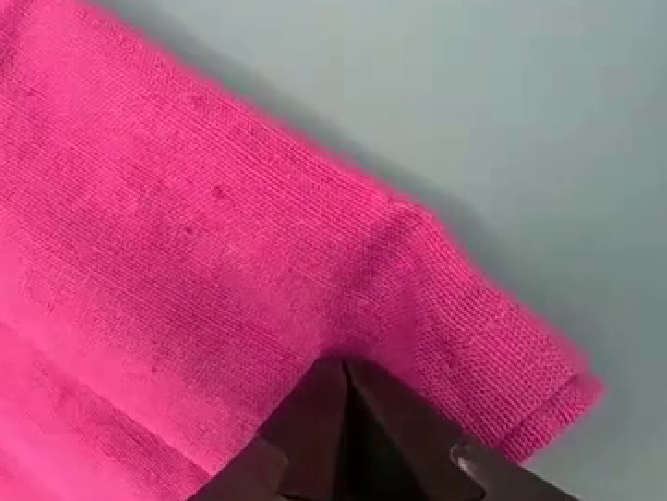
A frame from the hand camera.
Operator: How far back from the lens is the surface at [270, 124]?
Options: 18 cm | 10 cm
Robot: 10 cm
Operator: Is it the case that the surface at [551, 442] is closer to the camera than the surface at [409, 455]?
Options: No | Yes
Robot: No
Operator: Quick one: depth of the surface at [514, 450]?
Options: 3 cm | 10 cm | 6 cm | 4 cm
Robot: 10 cm
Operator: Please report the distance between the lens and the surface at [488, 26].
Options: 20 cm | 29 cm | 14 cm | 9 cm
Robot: 9 cm
